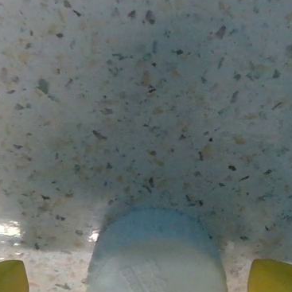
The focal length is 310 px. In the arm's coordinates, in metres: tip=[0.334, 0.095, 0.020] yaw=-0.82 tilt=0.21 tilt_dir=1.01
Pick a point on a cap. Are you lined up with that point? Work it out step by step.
Cap: pixel (155, 275)
Spot straight below the gripper: (136, 275)
Error right in the image ≈ 0.006 m
Error up in the image ≈ 0.004 m
Image right, in the arm's axes = (cos(yaw), sin(yaw)) = (cos(-0.82), sin(-0.82)) = (0.682, -0.731)
Image up, in the arm's axes = (-sin(yaw), cos(yaw)) = (0.731, 0.682)
Move = error right · image right + error up · image up = 0.006 · (0.682, -0.731) + 0.004 · (0.731, 0.682) = (0.007, -0.002) m
New position = tip + move = (0.334, 0.095) + (0.007, -0.002) = (0.341, 0.093) m
Length of the move = √(0.007² + (-0.002)²) = 0.007 m
Lined up (within 0.02 m)? 0.007 < 0.02, so yes
